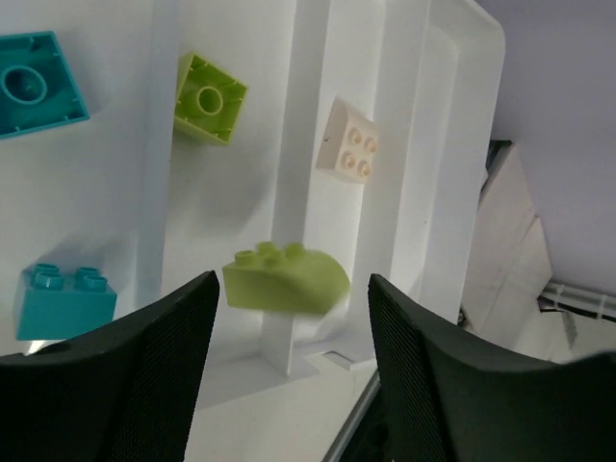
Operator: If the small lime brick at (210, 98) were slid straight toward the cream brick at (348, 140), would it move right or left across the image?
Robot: right
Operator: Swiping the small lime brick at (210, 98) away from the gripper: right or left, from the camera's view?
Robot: left
